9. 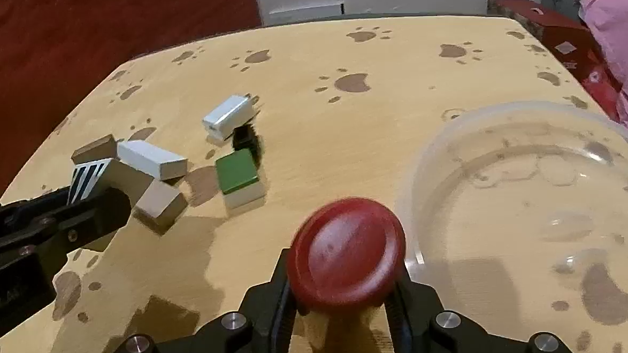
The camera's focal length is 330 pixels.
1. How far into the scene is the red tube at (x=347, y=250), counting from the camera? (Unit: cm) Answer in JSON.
{"result_cm": 10.2}
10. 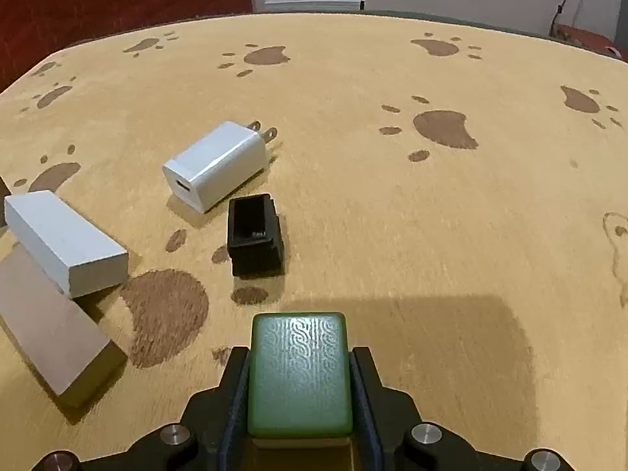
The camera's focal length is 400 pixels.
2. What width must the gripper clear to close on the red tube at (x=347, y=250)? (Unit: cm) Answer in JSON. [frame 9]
{"result_cm": 3.7}
